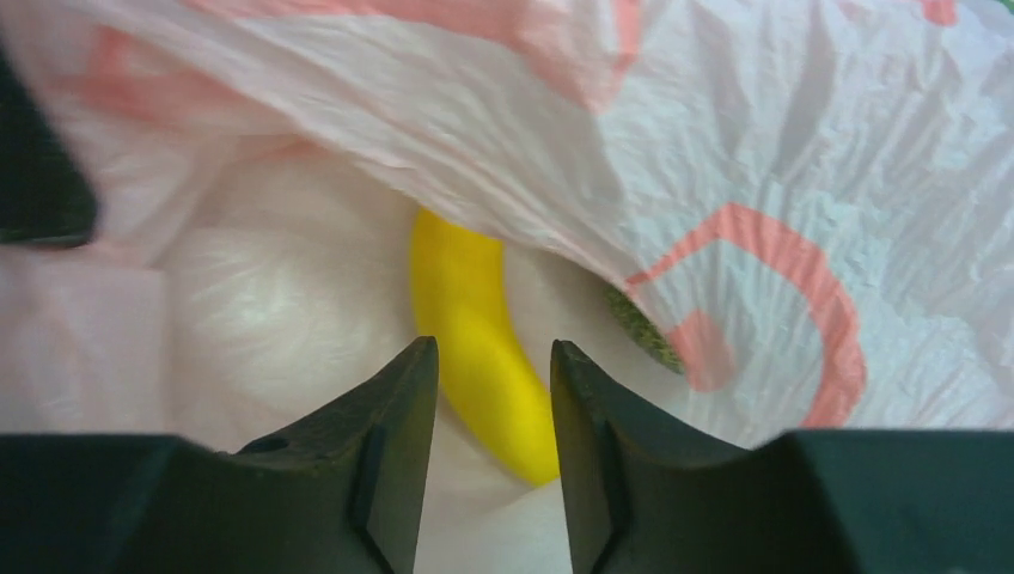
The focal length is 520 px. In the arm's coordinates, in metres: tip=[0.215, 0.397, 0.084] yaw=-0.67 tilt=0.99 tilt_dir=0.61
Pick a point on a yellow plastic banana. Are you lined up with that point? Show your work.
Yellow plastic banana: at (464, 294)
Spot straight below the gripper: (420, 338)
Error right in the image ≈ 0.011 m
Error up in the image ≈ 0.018 m
Image right, in the arm's axes = (cos(yaw), sin(yaw)) = (cos(-0.67), sin(-0.67)) = (0.784, -0.621)
Image up, in the arm's axes = (-sin(yaw), cos(yaw)) = (0.621, 0.784)
Move = error right × image right + error up × image up = 0.011 × (0.784, -0.621) + 0.018 × (0.621, 0.784) = (0.020, 0.007) m
Goal = tip + move = (0.215, 0.397) + (0.020, 0.007) = (0.235, 0.404) m
Distance to move = √(0.020² + 0.007²) = 0.021 m
Lined up (within 0.02 m)? 0.021 ≥ 0.02, so no
